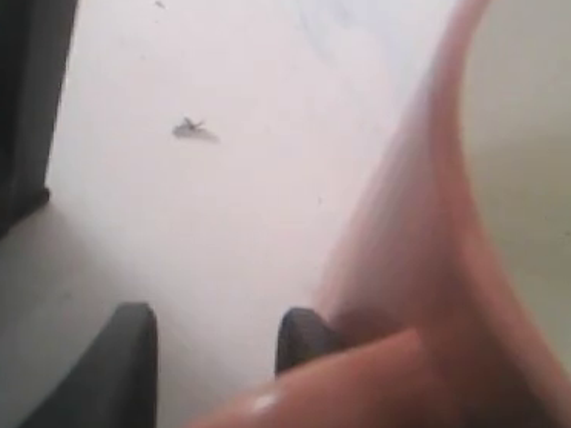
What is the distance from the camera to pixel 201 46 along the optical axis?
0.19 m

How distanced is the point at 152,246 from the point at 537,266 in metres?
0.09

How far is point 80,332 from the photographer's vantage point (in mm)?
142

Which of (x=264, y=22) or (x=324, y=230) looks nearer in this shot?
(x=324, y=230)

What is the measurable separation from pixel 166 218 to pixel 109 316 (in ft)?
0.09

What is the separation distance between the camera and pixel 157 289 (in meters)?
0.15

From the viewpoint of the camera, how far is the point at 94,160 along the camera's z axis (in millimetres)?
163

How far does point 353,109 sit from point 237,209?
0.05 m

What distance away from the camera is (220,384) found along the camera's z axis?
0.479 ft

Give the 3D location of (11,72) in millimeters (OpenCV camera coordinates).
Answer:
(-42, -22, 113)

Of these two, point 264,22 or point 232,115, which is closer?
point 232,115

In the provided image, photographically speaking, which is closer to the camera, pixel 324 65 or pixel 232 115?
pixel 232 115

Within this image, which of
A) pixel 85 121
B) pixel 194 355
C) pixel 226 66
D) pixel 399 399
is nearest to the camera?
pixel 399 399

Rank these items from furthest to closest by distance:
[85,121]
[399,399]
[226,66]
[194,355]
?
1. [226,66]
2. [85,121]
3. [194,355]
4. [399,399]

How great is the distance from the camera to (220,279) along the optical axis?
0.518ft

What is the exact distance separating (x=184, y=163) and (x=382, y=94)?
63mm

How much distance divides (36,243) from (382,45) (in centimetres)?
11.6

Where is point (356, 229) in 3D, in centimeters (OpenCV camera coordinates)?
(1.6, 0.3, 17.4)

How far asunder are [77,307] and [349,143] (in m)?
0.08

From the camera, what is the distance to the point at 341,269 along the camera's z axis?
166 mm

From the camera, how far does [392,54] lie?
0.706 feet

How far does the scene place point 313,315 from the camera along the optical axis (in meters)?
0.13

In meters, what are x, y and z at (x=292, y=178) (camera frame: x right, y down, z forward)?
(0.002, -0.008, 0.179)
